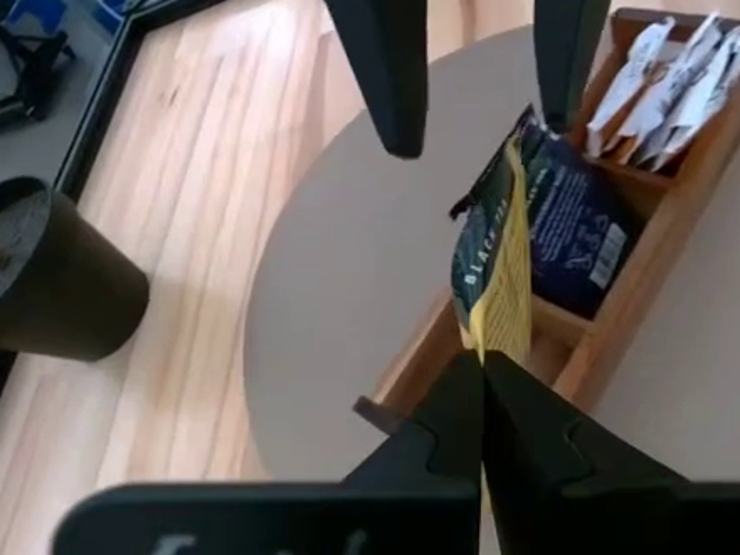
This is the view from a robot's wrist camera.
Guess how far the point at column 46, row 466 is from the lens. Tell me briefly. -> Maybe 39.9 cm.
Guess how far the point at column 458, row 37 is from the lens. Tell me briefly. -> Maybe 41.6 cm.
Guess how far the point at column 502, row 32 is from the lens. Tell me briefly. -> Maybe 39.5 cm.
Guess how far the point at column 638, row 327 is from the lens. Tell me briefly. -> Maybe 25.1 cm.
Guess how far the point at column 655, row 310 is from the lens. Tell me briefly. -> Maybe 25.4 cm.
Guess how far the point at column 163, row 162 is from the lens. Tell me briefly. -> Maybe 51.4 cm.
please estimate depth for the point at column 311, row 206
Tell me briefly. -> The depth is 39.9 cm.
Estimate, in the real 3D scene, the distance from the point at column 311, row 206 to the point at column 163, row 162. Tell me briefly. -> Approximately 19.1 cm.
